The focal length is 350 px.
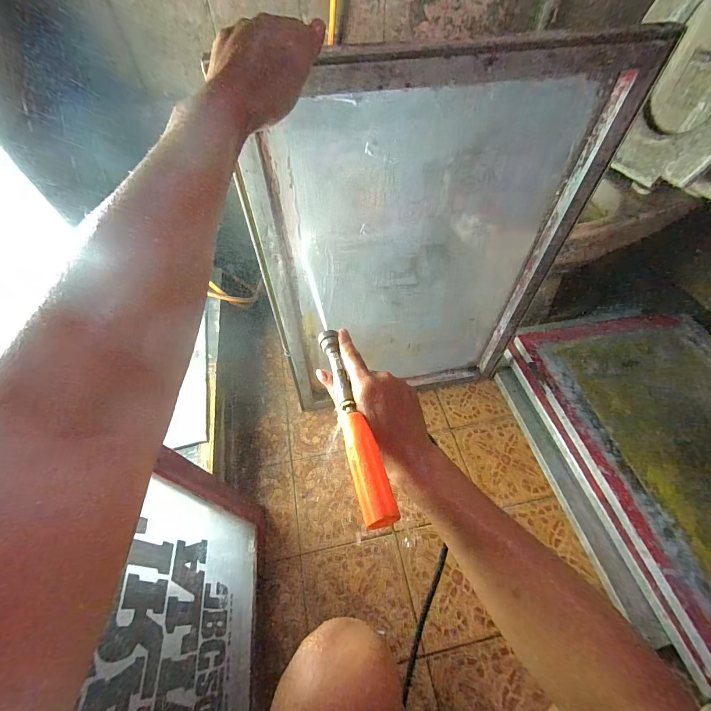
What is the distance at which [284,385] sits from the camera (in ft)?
3.204

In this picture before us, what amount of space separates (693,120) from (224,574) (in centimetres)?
127.6

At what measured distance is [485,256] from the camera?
2.079 feet

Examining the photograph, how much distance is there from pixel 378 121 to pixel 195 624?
0.665m

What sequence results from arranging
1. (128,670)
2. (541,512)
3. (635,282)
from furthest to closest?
(635,282), (541,512), (128,670)

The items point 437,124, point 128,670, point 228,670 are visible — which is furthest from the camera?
point 228,670

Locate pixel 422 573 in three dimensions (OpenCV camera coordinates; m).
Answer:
(0.134, 0.433, 0.692)

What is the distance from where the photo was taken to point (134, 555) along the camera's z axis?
0.376 m

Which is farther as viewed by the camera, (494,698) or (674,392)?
(674,392)

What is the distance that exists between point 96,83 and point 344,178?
0.758 metres

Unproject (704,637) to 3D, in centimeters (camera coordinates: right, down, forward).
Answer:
(55.9, 45.2, 55.8)

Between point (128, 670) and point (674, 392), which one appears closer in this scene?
point (128, 670)

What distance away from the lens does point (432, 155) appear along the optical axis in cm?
46.3

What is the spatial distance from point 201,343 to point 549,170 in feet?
2.617

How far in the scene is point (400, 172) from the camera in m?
0.474

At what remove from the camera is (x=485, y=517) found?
0.306m

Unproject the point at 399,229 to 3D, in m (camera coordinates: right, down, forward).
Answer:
(0.069, -0.199, 0.548)

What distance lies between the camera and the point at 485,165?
0.487m

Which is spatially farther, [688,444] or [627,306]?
[627,306]

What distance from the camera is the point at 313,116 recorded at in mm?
404

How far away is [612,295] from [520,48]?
2.860 feet

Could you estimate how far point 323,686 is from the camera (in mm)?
297

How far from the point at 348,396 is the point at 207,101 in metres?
0.267
